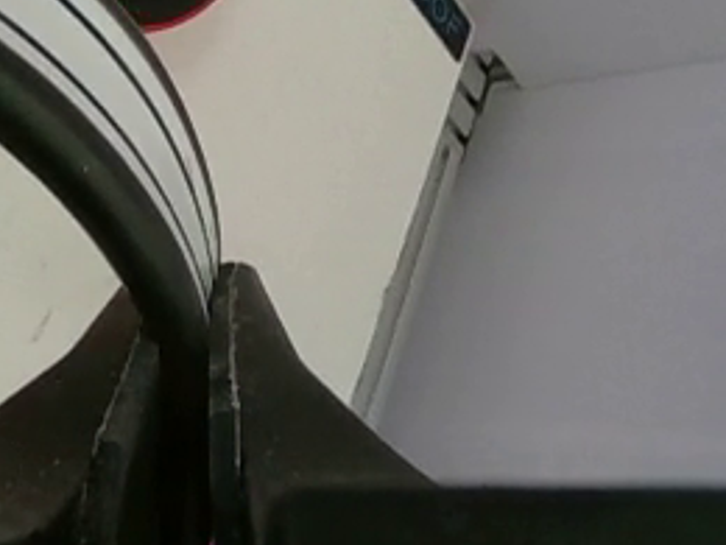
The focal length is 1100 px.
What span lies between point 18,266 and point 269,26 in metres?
0.19

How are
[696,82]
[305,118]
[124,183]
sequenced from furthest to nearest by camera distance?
1. [696,82]
2. [305,118]
3. [124,183]

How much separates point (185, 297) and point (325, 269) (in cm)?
44.7

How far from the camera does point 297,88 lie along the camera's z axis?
1.776ft

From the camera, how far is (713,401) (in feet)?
1.80

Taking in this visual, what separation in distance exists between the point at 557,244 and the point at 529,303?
1.60 inches

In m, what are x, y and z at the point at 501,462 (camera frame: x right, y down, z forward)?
(0.069, 0.096, 0.587)

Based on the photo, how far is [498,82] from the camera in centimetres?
73.2

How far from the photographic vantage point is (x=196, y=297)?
0.11 m

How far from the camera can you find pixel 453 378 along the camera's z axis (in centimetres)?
62.9

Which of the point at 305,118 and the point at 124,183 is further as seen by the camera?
the point at 305,118

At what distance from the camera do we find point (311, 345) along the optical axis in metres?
0.55

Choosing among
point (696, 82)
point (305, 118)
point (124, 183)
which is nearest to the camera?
point (124, 183)

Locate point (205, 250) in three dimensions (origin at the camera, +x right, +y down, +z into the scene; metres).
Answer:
(-0.018, -0.003, 0.121)

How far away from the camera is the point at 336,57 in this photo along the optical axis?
567 mm

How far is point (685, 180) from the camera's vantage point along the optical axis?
62.2 cm

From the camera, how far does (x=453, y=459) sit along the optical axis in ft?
1.97

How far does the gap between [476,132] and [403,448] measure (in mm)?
223

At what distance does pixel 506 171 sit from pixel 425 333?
0.389 feet

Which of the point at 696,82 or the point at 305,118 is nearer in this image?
the point at 305,118

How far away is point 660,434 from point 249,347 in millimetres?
474

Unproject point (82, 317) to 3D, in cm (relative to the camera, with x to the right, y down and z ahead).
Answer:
(-11.2, 1.8, 43.0)
